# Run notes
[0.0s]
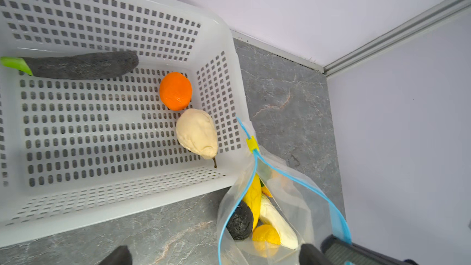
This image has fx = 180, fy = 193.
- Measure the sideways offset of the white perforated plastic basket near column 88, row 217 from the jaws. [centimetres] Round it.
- left by 12 cm
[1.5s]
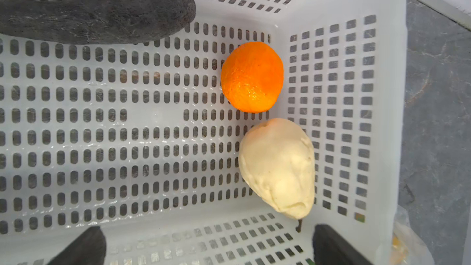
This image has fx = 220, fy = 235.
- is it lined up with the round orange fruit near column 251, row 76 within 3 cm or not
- no
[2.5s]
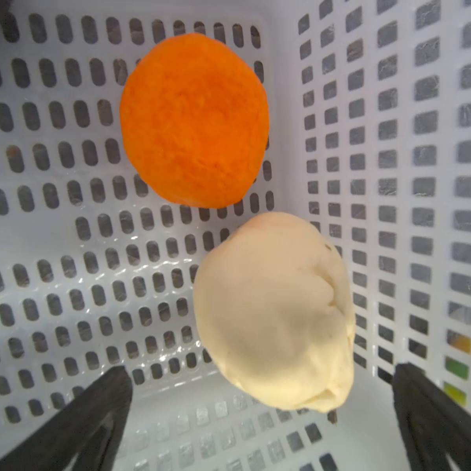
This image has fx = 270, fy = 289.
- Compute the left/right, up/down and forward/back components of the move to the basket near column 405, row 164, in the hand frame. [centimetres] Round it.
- right by 5 cm / up by 7 cm / forward by 3 cm
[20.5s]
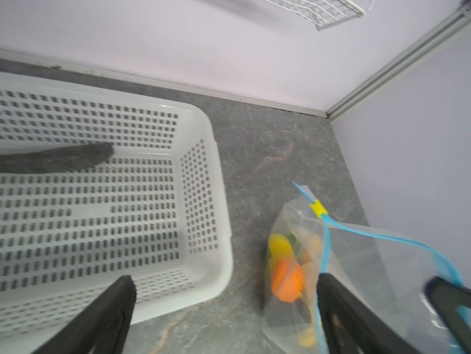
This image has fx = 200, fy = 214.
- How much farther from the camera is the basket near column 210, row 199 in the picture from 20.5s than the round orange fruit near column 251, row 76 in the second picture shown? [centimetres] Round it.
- 11 cm
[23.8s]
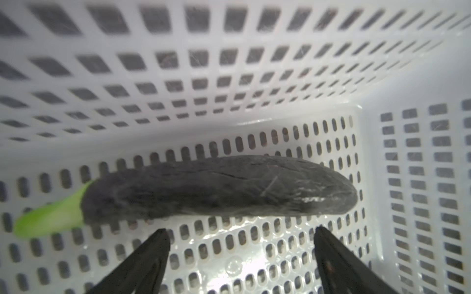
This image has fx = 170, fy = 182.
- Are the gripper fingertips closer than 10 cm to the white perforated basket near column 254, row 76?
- yes
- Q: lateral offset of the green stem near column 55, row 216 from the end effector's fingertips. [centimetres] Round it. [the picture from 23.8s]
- left by 10 cm
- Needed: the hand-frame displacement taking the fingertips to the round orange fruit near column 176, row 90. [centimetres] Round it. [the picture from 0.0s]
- left by 6 cm / up by 3 cm / forward by 26 cm
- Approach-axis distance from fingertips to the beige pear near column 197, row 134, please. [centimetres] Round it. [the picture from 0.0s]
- 22 cm
